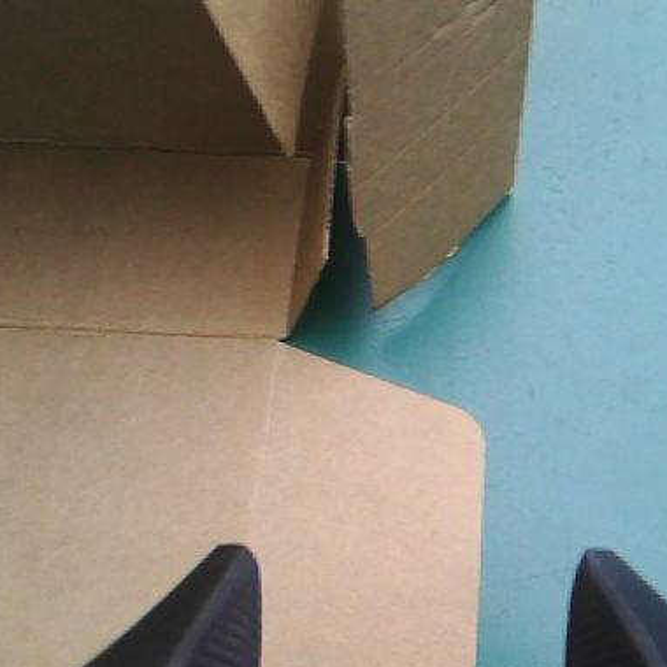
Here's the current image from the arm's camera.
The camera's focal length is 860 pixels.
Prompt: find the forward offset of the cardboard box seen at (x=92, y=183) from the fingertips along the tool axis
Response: 334 mm.

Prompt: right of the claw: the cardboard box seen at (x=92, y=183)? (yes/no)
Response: No.

